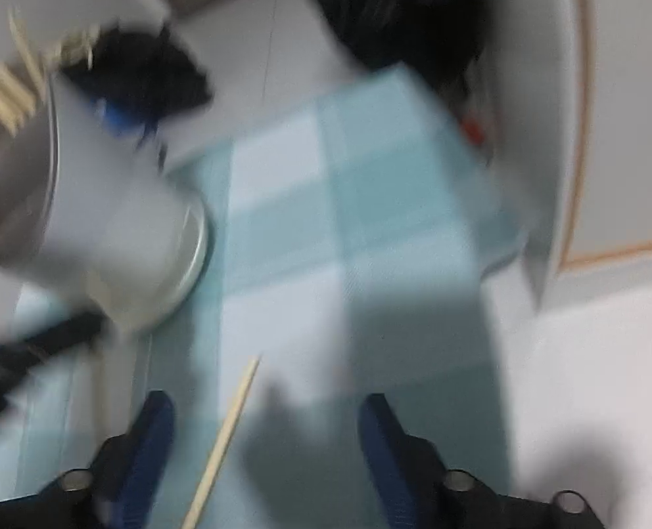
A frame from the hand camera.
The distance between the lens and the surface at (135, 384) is 23 cm.
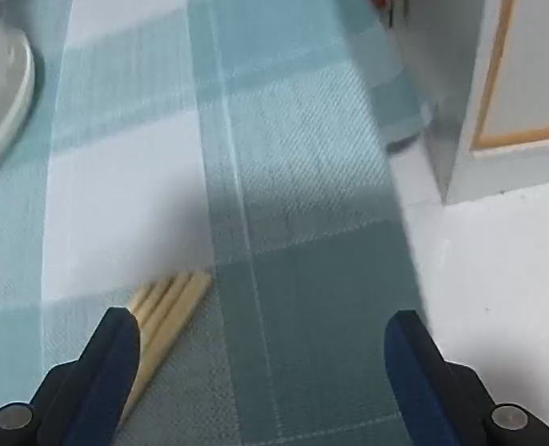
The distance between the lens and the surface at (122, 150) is 20 cm.
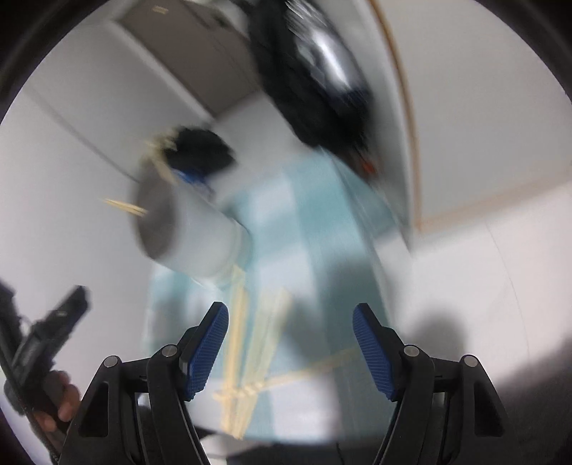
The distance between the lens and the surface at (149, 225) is 27 cm.
